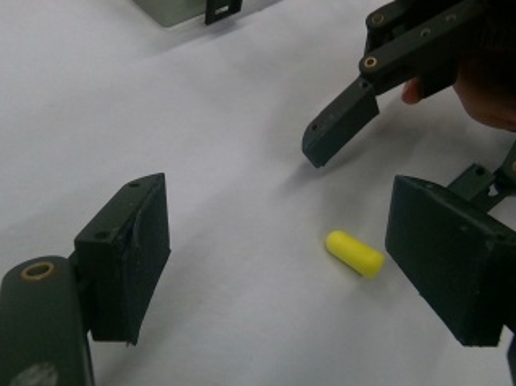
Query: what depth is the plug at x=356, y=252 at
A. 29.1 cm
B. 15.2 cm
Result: B
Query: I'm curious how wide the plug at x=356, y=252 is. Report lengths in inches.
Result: 0.4 in
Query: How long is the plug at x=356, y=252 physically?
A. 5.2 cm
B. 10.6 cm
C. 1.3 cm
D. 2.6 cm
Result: D
